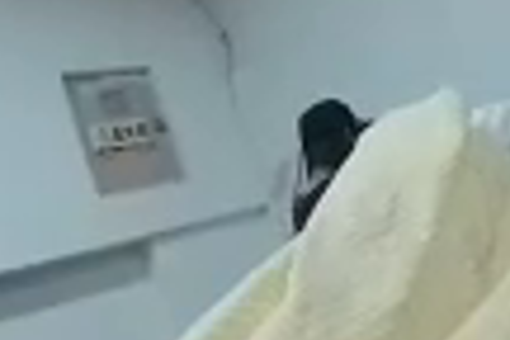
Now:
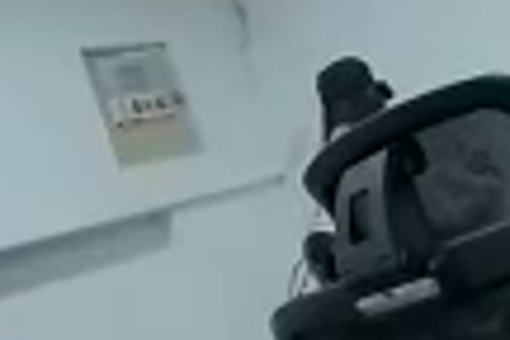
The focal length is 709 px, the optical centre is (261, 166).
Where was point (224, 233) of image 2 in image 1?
[205, 265]
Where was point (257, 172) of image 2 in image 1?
[240, 202]
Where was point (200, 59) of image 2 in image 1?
[184, 86]
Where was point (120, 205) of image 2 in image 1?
[98, 234]
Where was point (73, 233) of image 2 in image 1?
[49, 263]
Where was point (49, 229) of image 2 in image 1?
[24, 258]
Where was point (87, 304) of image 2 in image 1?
[62, 337]
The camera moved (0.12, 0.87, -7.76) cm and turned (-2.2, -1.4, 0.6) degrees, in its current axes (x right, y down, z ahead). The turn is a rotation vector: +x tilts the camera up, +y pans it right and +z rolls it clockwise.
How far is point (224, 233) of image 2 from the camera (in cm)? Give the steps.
Match in image 1: (205, 265)
Lens distortion: small
Without the rotation = (205, 265) rotated by (2.2, 1.4, -0.6) degrees = (224, 238)
Disparity in y = 238 - 233 = 5 px, too small to triangulate
Depth by eye ≈ 320.0 cm
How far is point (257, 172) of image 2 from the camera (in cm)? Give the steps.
Match in image 1: (240, 202)
Lens distortion: small
Without the rotation = (240, 202) rotated by (2.2, 1.4, -0.6) degrees = (258, 175)
Disparity in y = 175 - 172 = 3 px, too small to triangulate
Depth by eye ≈ 338.8 cm
